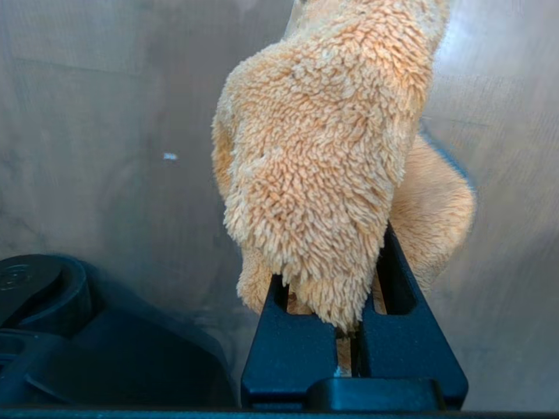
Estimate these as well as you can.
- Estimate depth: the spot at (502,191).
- 408 millimetres.
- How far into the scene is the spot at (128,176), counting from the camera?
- 447 millimetres.
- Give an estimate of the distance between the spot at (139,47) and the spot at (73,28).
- 67 millimetres.
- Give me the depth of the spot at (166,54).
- 384 millimetres.
